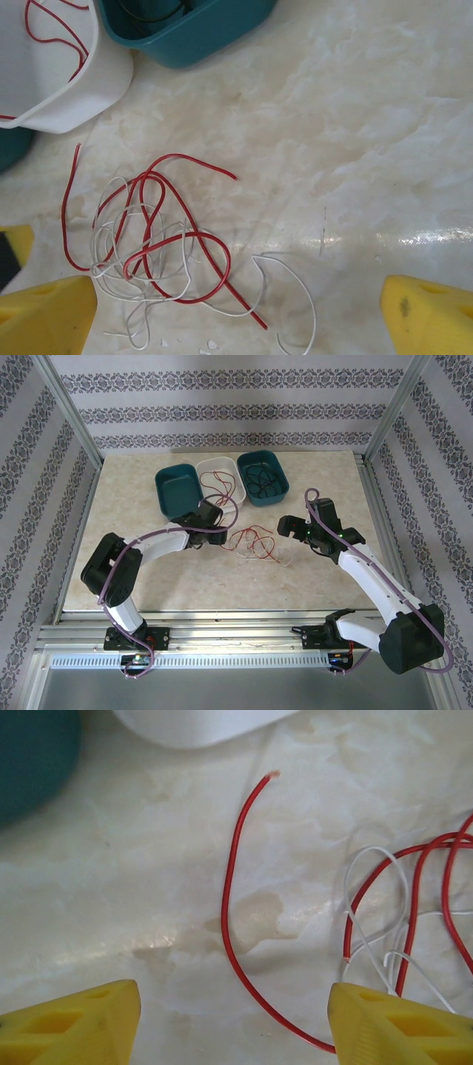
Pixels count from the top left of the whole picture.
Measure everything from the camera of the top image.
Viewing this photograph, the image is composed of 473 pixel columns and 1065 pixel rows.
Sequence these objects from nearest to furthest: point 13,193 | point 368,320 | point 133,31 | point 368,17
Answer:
1. point 368,320
2. point 368,17
3. point 133,31
4. point 13,193

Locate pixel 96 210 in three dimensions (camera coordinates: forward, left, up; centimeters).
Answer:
(31.2, 15.1, -3.2)

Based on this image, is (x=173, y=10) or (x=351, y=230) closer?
(x=351, y=230)

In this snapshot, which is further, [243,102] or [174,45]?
[243,102]

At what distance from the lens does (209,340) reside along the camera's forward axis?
0.800 ft

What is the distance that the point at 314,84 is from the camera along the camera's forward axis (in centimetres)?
24.5

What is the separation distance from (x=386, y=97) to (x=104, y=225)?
290mm

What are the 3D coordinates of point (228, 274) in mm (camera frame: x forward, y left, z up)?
(235, 6, -75)

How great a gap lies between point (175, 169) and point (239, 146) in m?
0.068

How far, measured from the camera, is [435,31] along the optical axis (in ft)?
0.712

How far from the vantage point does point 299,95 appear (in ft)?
0.815

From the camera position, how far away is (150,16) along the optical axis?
1.027ft

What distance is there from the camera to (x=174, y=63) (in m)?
0.276

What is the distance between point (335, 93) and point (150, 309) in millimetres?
251

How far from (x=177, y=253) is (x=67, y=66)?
10.94 inches

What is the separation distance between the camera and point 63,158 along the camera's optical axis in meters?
0.342

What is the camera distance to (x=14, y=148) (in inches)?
13.52
